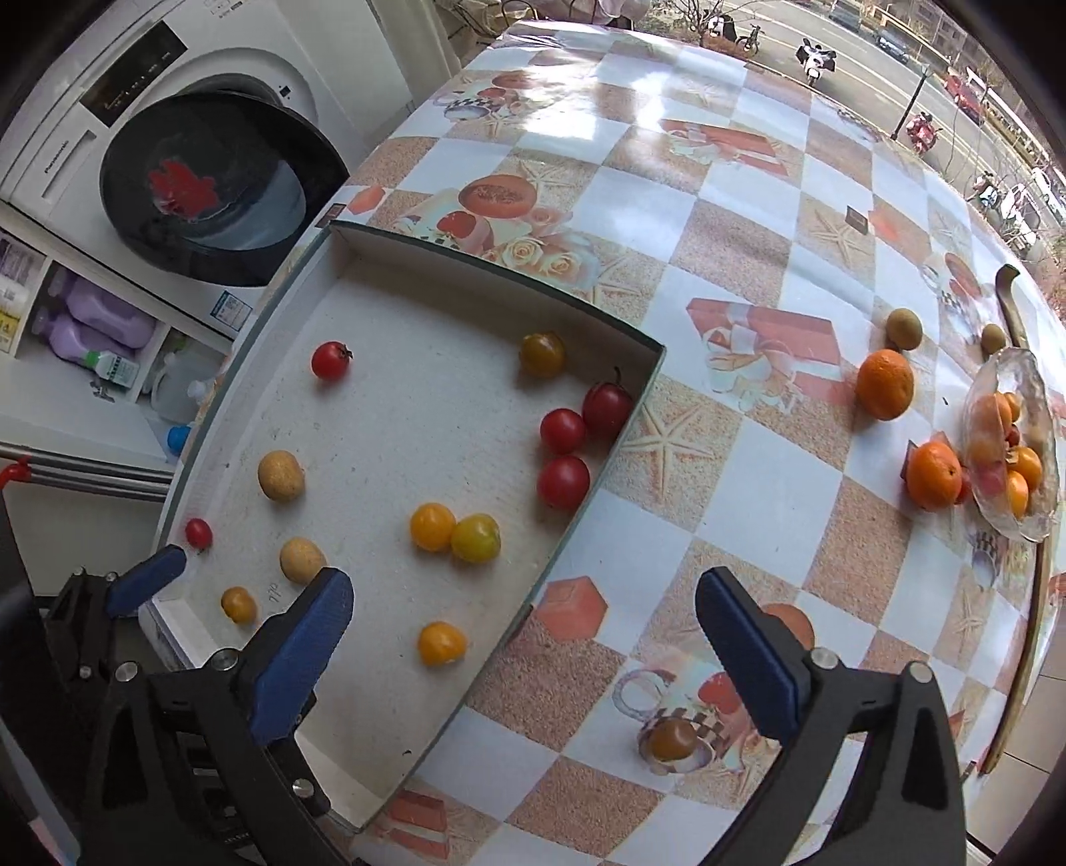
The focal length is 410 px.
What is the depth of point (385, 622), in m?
0.186
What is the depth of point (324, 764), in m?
0.173
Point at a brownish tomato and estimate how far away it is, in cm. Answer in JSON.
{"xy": [542, 353], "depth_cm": 18.1}
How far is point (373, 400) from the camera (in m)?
0.208
